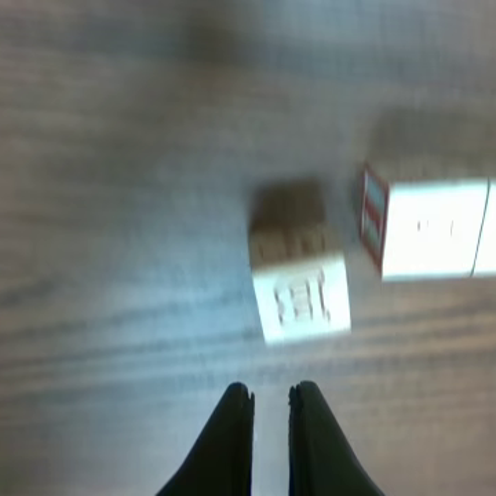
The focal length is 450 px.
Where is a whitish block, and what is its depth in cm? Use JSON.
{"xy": [298, 262], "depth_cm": 14.5}
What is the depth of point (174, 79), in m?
0.142
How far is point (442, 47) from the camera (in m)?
0.143
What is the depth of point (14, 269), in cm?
16.7
